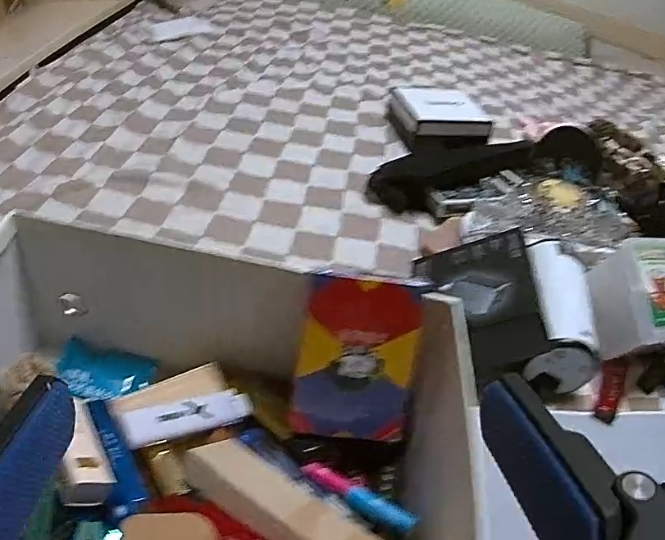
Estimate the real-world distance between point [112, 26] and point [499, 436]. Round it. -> Around 0.92 m.
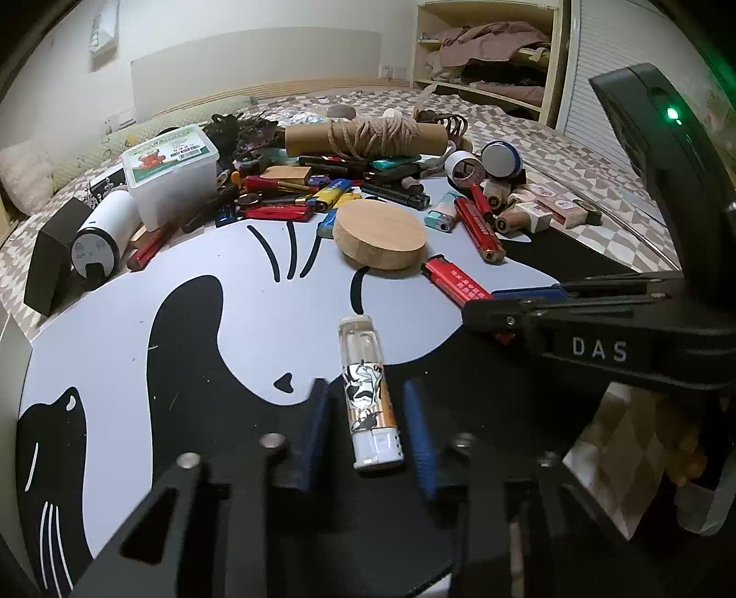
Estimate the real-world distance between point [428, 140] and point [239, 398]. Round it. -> Around 0.33 m.
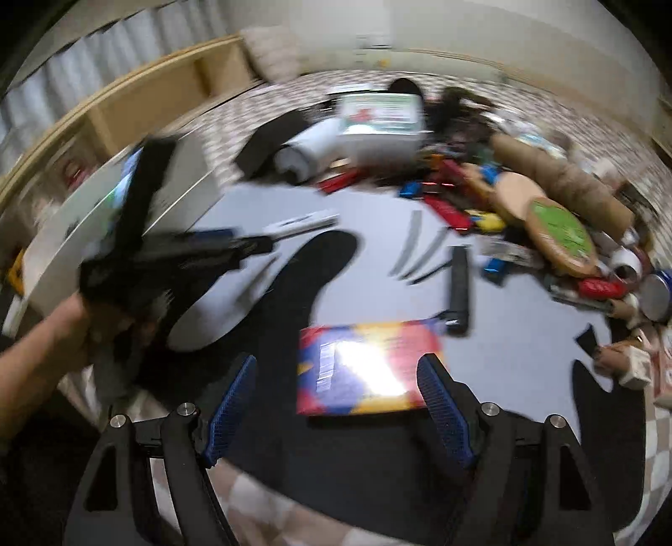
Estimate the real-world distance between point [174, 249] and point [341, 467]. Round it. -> Around 0.17 m.
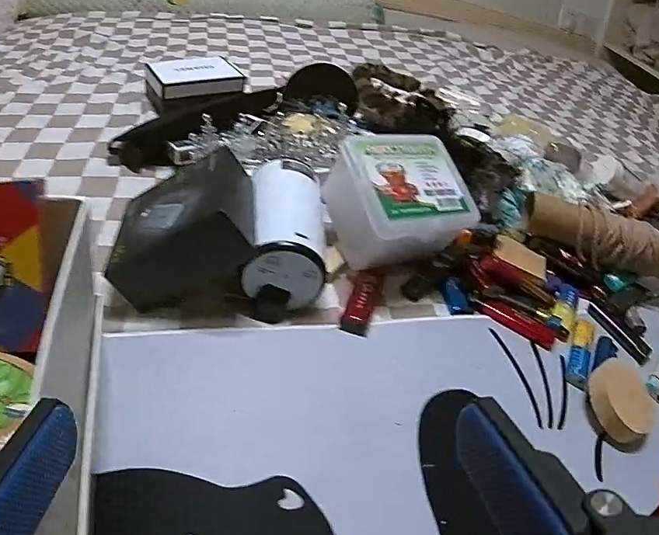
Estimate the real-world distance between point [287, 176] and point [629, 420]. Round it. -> Around 0.33 m.
